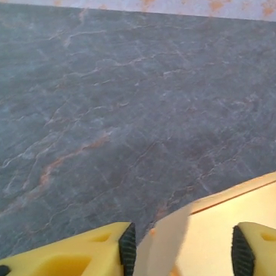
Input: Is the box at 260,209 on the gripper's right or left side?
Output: Right!
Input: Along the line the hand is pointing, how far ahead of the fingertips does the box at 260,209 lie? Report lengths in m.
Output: The box at 260,209: 0.079 m.
